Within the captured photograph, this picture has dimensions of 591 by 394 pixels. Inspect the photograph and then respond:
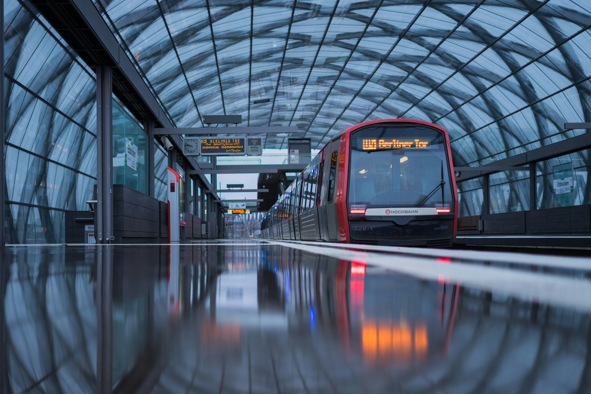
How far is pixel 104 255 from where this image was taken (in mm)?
2828

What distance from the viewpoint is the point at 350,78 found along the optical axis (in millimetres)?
28750

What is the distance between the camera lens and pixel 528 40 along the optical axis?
2017 cm

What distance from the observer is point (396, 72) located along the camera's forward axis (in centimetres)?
2680

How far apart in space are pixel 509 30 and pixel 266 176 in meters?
26.5

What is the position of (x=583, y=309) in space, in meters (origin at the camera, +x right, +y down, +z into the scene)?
(0.31, 0.12, 0.45)

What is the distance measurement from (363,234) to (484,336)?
24.8ft

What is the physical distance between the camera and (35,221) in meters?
17.1

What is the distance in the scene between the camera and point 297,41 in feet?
76.9

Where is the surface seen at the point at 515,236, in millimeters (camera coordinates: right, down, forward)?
(7329, 1312, 13664)

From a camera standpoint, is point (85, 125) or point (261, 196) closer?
point (85, 125)

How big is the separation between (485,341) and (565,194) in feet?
90.4

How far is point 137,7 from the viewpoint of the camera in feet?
47.6

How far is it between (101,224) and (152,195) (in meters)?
5.08

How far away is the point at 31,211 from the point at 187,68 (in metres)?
10.2

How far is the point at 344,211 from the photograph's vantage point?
25.9 feet

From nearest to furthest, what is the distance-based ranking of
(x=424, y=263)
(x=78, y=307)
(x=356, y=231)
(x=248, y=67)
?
(x=78, y=307)
(x=424, y=263)
(x=356, y=231)
(x=248, y=67)

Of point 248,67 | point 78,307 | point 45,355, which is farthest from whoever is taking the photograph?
point 248,67

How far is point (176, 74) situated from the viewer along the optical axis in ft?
70.0

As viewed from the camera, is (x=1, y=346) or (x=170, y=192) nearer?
(x=1, y=346)

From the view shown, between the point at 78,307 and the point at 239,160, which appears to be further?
the point at 239,160

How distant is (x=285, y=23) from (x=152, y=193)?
37.3ft

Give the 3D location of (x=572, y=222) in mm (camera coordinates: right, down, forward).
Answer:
(12015, 1102, 17812)
